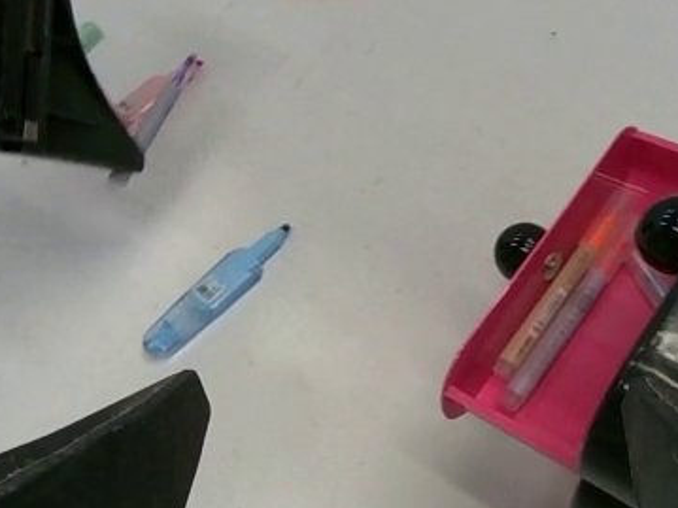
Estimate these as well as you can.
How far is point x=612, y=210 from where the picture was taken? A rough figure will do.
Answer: 356 mm
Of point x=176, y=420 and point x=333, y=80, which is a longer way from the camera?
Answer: Point x=333, y=80
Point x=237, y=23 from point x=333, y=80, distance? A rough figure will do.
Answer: 115 mm
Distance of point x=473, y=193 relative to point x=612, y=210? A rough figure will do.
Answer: 141 mm
